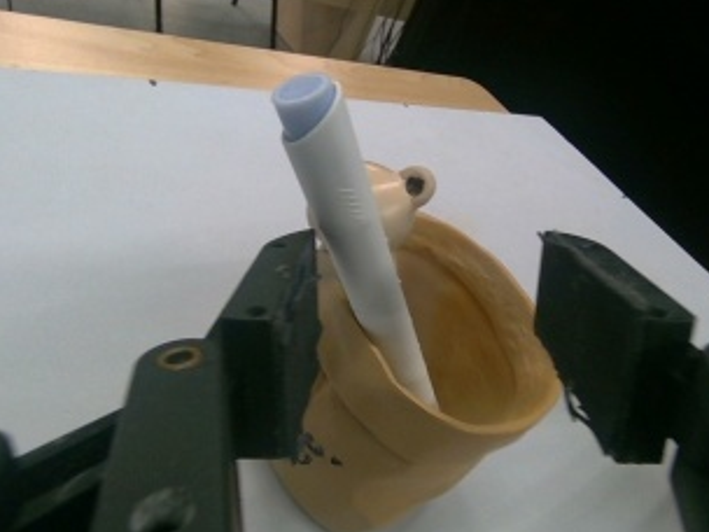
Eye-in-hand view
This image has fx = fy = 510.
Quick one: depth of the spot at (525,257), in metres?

0.327

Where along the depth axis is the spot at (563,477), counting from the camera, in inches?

8.4

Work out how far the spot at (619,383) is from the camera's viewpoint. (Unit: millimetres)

78

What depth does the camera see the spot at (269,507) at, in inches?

6.4

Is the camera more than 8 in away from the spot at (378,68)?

Yes.

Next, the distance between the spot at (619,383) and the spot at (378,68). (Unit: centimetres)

47.1

